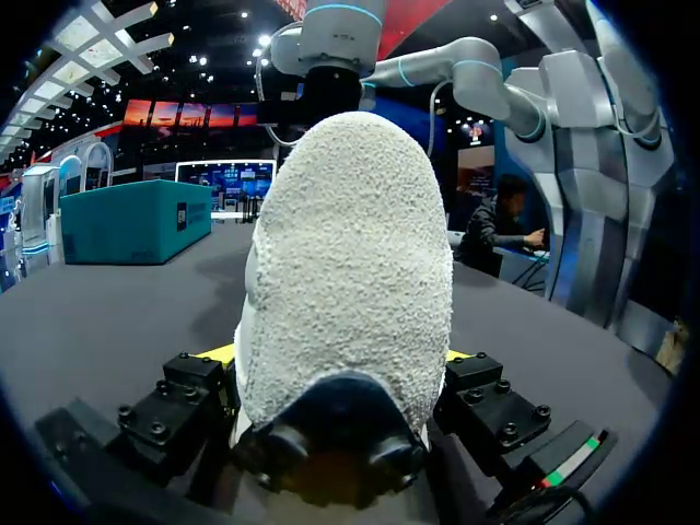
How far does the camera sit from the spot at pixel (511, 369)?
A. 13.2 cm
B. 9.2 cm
A.
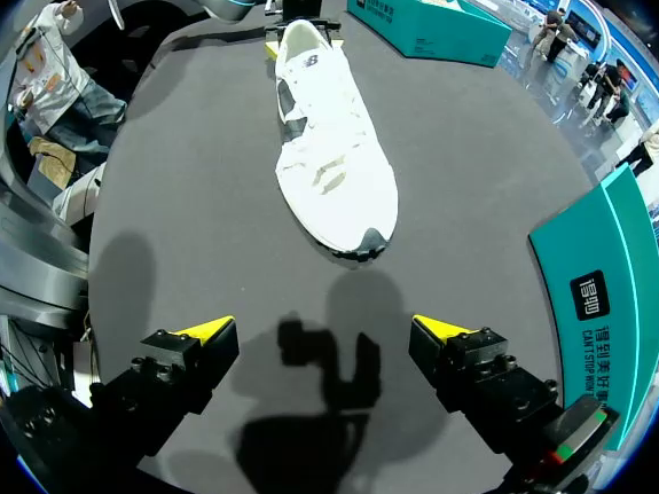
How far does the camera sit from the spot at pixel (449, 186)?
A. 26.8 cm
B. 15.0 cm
A.
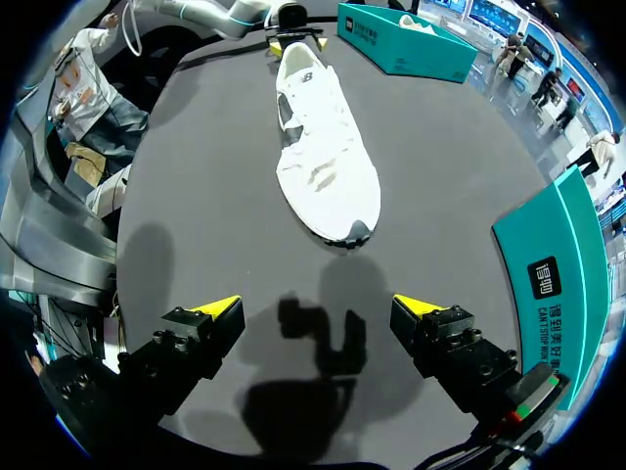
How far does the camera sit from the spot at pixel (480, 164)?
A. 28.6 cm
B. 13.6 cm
A.
